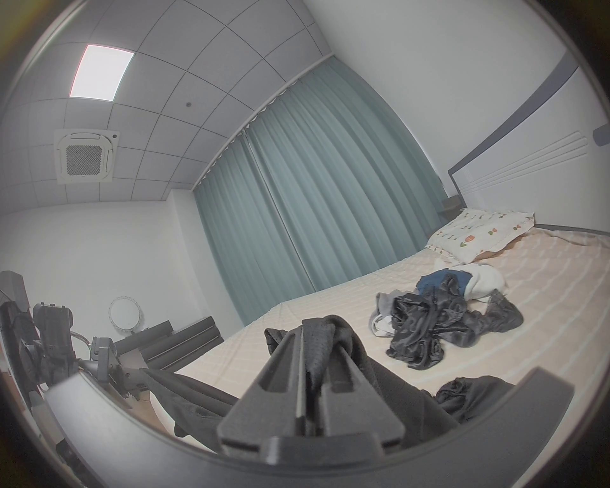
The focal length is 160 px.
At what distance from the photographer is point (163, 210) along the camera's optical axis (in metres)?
2.551

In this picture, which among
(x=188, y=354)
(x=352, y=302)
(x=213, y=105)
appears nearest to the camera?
(x=352, y=302)

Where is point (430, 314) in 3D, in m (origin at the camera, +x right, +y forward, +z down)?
(0.329, 0.344, 0.182)

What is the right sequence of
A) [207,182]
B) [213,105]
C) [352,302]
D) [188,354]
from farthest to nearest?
[207,182] > [188,354] > [213,105] > [352,302]

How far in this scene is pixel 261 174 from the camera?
2.059 metres

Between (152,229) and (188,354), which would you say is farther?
(152,229)

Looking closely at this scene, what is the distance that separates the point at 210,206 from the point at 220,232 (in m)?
0.557

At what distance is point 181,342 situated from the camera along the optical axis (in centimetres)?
172.1

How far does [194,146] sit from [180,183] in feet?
2.911

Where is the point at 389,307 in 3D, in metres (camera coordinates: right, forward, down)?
(0.283, 0.489, 0.208)

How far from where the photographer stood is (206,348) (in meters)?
1.942

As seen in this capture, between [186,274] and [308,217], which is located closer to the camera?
[308,217]

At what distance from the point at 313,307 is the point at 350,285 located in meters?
0.343

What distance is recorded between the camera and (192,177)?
2541 millimetres

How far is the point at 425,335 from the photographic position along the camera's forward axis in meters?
0.312

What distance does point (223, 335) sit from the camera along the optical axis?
222.6cm

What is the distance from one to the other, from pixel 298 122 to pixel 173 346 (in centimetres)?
332.1

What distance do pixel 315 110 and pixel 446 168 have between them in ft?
5.061

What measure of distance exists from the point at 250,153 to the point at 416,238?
7.673ft

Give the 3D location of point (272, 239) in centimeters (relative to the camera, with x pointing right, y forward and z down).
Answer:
(-42.0, 211.1, -6.1)

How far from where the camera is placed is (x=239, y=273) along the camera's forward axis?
248.1 centimetres

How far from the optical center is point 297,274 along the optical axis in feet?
6.586

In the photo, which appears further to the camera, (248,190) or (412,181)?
(248,190)
